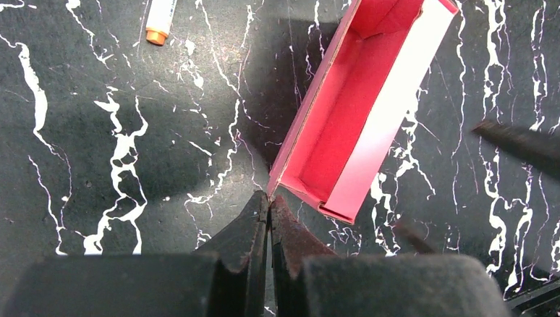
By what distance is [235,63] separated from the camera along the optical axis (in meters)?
0.21

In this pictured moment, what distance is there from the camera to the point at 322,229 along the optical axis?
25.9cm

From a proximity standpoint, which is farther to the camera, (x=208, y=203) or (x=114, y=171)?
(x=208, y=203)

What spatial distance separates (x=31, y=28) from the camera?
0.17 metres

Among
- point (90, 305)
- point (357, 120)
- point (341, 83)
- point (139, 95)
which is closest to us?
point (90, 305)

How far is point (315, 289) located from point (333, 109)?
0.19 m

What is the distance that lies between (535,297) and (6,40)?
0.55 m

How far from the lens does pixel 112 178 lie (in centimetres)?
19.8

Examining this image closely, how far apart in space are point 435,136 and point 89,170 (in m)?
0.27

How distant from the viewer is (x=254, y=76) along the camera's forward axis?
216 millimetres

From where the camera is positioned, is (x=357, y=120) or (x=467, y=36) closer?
(x=357, y=120)

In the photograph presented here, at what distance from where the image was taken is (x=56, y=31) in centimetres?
17.3

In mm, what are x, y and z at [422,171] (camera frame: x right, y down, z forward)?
(128, 12, 284)

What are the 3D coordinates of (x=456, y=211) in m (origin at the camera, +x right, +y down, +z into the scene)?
(0.174, 0.052, 0.308)

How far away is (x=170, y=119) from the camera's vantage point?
203mm

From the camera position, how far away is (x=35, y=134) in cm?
17.9

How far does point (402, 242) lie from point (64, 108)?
0.29 m

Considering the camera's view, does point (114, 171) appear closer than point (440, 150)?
Yes

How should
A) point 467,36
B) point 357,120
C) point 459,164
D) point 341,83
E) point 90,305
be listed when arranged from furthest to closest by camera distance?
point 459,164 → point 467,36 → point 341,83 → point 357,120 → point 90,305

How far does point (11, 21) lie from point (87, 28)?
36mm

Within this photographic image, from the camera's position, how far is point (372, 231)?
27.7 cm

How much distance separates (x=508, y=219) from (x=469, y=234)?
57 mm

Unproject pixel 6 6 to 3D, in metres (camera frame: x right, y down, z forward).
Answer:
(-0.147, -0.081, 0.164)
